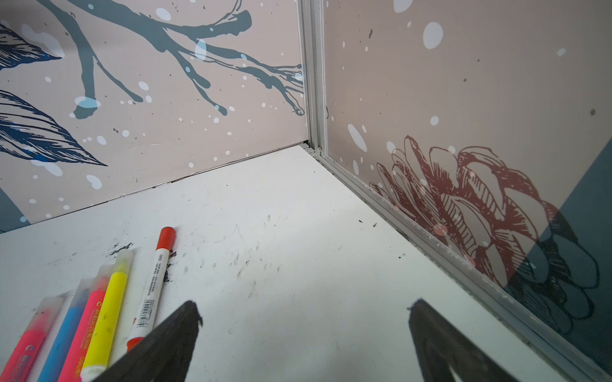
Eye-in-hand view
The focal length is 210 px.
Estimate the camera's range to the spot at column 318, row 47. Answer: The range from the camera to the spot at column 318, row 47 is 42.4 centimetres.
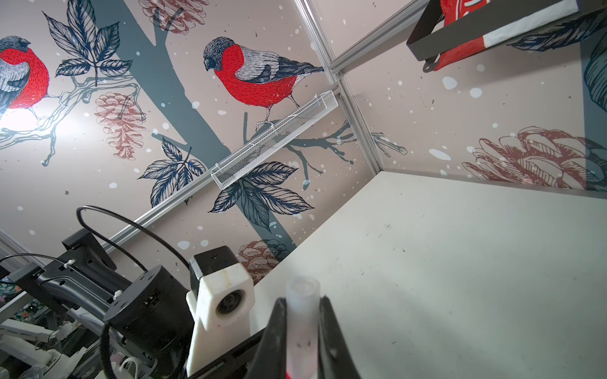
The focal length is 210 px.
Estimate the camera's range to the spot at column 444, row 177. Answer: The range from the camera to the spot at column 444, row 177 is 67.1 centimetres.
